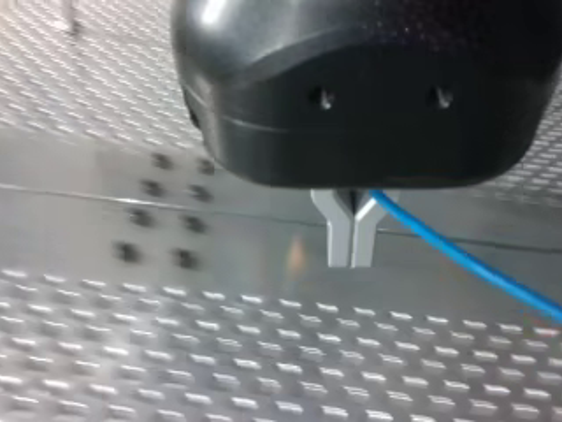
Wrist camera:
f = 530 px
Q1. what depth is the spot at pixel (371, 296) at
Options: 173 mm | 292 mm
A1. 292 mm

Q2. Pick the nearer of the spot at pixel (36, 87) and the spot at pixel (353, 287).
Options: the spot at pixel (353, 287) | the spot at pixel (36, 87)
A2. the spot at pixel (353, 287)

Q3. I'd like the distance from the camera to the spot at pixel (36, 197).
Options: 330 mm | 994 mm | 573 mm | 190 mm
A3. 330 mm

